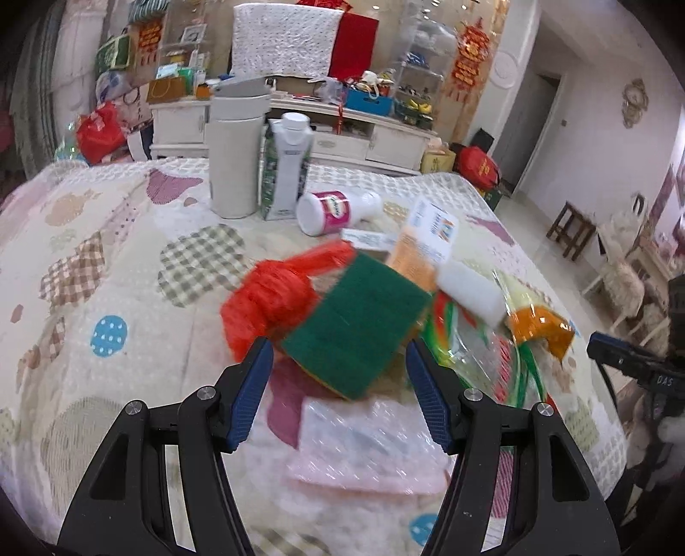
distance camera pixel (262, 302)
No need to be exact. 17 cm
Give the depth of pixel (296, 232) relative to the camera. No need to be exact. 30 cm
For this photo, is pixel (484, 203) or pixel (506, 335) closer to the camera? pixel (506, 335)
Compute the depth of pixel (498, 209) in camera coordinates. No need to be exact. 214 cm
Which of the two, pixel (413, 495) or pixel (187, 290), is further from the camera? pixel (187, 290)
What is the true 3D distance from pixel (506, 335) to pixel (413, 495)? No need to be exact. 16 cm
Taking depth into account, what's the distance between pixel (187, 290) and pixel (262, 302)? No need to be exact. 9 cm
